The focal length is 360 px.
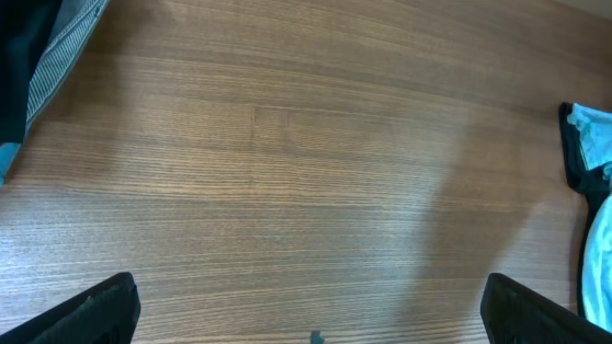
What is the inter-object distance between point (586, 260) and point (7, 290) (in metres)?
0.642

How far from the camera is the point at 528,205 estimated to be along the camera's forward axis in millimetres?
478

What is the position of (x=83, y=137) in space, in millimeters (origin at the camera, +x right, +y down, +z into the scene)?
(-194, -30, 312)

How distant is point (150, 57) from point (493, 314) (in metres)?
0.359

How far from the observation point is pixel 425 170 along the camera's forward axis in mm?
431

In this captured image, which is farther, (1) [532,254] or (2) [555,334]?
(1) [532,254]

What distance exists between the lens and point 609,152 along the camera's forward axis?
53.6cm

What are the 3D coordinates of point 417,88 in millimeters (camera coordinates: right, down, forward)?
(145, -109, 458)

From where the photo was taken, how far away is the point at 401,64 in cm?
45.8

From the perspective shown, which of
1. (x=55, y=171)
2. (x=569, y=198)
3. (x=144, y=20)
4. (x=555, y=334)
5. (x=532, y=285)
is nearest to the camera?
(x=555, y=334)

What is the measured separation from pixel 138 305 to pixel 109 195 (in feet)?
0.805

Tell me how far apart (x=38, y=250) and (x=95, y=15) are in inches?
7.82

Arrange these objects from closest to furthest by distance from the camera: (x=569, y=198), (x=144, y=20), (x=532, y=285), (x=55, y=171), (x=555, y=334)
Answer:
(x=555, y=334) < (x=55, y=171) < (x=144, y=20) < (x=532, y=285) < (x=569, y=198)

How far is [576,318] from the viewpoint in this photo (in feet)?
0.224

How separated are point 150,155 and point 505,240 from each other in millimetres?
428

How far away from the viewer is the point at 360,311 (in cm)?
36.3

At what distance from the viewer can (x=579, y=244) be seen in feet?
1.628

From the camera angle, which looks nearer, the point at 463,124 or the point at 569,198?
the point at 463,124

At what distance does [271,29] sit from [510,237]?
0.396m

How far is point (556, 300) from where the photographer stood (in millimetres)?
457

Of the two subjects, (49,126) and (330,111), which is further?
(330,111)

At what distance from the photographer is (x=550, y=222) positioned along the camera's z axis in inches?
19.11

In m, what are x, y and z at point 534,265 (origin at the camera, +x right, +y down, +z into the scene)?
(0.299, 0.123, 0.458)
